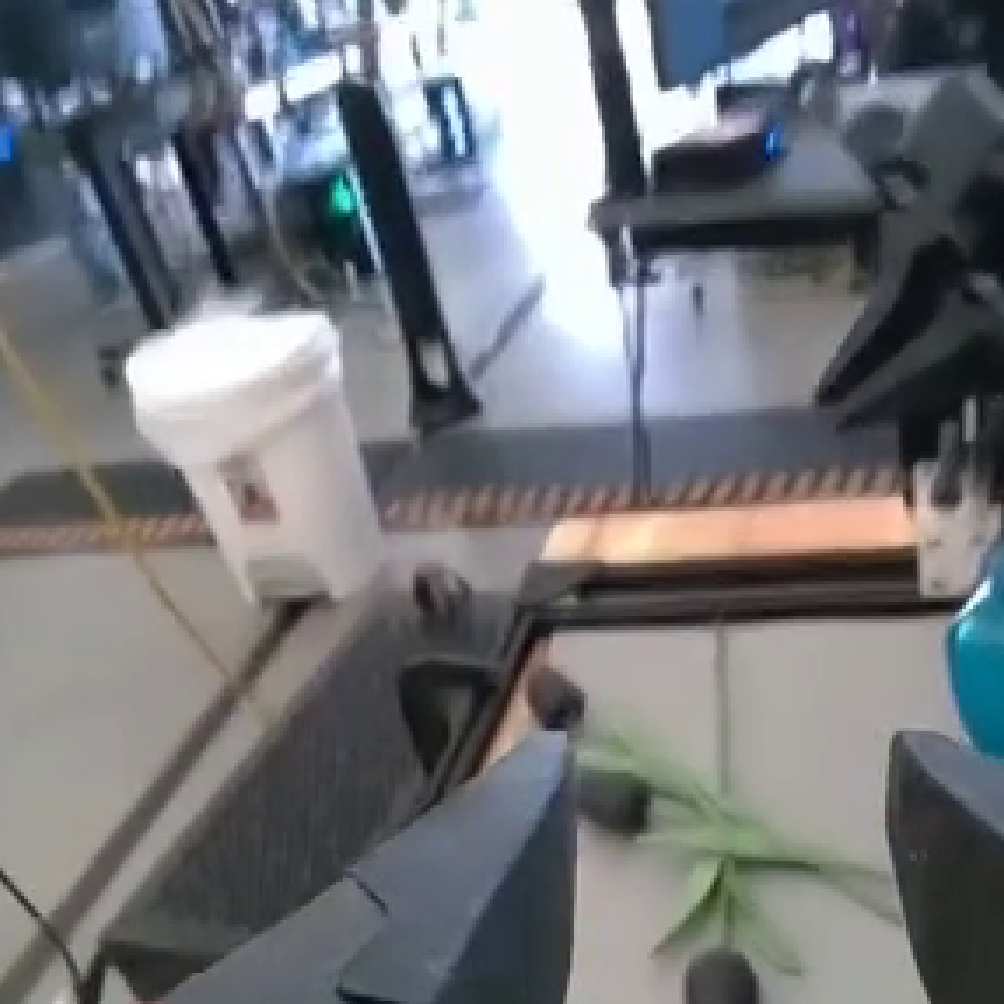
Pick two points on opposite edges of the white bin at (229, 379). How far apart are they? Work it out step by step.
Real span: about 37.4 cm
Opposite edges: (183, 474), (353, 435)
Span in pixels = sqrt((353 - 183)^2 + (474 - 435)^2) = 174 px
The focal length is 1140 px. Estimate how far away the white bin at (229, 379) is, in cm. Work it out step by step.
Distance from the camera = focal length * real span / span in pixels = 1140 * 37.4 / 174 = 245.0 cm
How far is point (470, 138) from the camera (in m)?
5.599
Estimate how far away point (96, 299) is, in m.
4.511
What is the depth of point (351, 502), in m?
2.578
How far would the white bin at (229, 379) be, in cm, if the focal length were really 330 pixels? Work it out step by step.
Distance from the camera = focal length * real span / span in pixels = 330 * 37.4 / 174 = 70.9 cm
